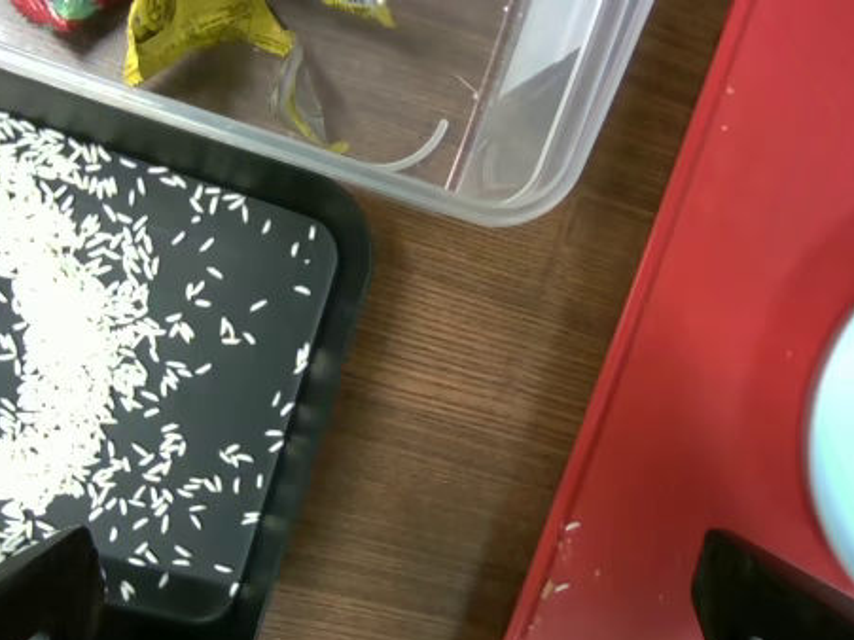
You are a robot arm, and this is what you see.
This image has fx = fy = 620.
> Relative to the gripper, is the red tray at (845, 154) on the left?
No
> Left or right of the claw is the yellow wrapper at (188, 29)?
That's left.
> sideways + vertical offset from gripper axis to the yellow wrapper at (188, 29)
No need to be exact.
The gripper should go 3 inches to the left and 3 inches up.
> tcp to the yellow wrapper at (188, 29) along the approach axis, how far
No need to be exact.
5 inches.
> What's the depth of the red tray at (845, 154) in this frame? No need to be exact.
Roughly 10 inches.
